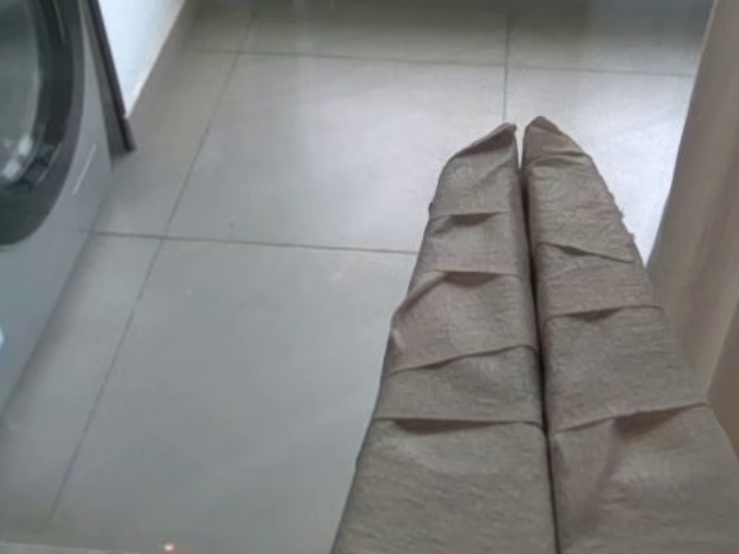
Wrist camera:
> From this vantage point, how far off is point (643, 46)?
1.84 m.
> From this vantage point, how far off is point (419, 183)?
1.65 m.
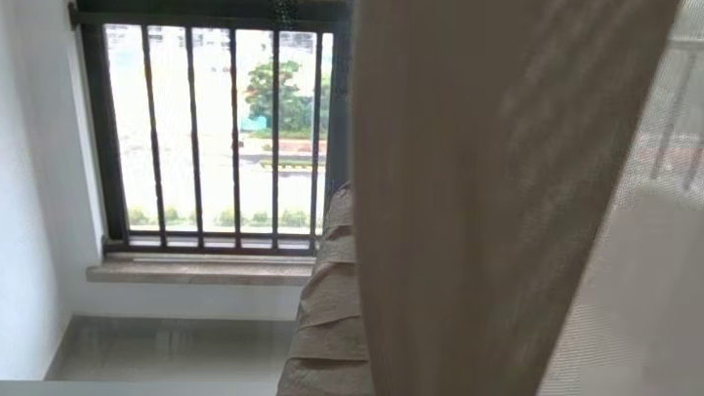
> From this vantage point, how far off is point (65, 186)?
1.65 m.
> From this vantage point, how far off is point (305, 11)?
1.63 m.
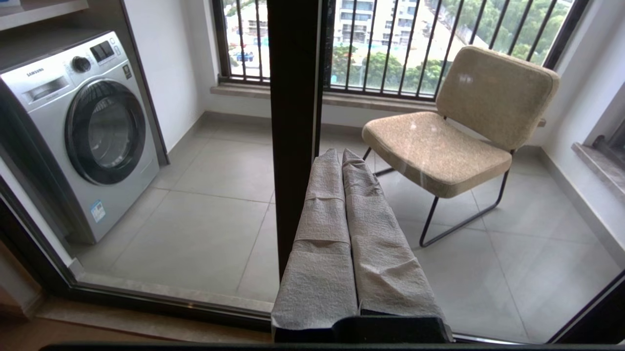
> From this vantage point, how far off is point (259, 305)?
1.24 m.
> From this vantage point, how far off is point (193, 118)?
2.02 m.
